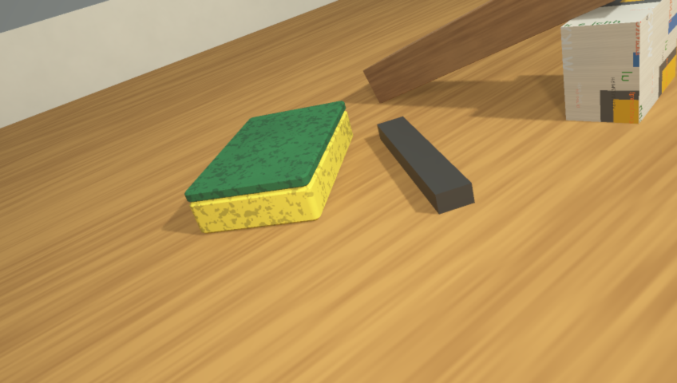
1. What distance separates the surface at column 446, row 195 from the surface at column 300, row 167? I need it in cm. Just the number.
7.4
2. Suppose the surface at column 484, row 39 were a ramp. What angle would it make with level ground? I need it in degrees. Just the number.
90
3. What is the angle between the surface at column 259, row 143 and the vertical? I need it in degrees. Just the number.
90
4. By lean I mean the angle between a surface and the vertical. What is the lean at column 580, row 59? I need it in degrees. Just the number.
0
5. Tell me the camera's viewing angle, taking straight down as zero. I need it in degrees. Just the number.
63
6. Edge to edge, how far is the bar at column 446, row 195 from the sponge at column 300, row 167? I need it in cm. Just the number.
1.9
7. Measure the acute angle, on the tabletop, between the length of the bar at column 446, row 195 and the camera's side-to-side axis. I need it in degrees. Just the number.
79
